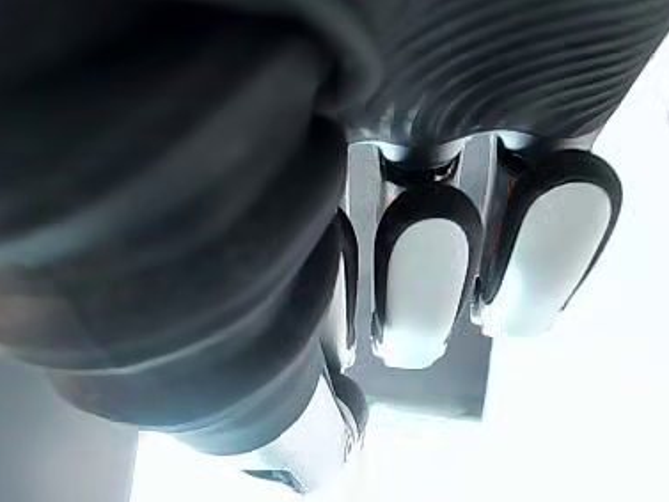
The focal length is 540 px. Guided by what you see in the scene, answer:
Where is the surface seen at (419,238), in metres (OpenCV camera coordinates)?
(0.015, -0.002, 0.096)

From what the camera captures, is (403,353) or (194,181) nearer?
(194,181)

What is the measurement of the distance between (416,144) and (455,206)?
0.015 metres

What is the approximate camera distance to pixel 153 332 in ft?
0.195

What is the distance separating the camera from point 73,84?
0.046 metres

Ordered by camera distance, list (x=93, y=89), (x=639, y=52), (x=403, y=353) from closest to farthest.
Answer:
(x=93, y=89) < (x=639, y=52) < (x=403, y=353)

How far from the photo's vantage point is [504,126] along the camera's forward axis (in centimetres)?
8.7

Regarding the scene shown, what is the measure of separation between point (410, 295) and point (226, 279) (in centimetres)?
5.2

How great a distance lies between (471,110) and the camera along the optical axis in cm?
8.0

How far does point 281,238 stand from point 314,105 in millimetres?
15

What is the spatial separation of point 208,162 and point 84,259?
15mm

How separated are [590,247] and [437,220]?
3.2 centimetres

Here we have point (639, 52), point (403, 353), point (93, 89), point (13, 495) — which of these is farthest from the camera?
point (13, 495)

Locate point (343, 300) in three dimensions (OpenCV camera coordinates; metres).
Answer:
(0.002, 0.009, 0.101)

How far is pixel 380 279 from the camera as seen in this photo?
0.103 metres

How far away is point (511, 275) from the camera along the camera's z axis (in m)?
0.106

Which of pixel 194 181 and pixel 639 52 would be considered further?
pixel 639 52

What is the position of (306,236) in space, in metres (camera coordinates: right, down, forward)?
(-0.004, -0.002, 0.069)

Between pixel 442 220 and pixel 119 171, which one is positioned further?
pixel 442 220

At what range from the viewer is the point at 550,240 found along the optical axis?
0.327 ft

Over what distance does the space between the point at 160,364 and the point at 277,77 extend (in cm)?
3.6

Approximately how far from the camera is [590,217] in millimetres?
97

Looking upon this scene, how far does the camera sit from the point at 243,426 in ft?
0.273
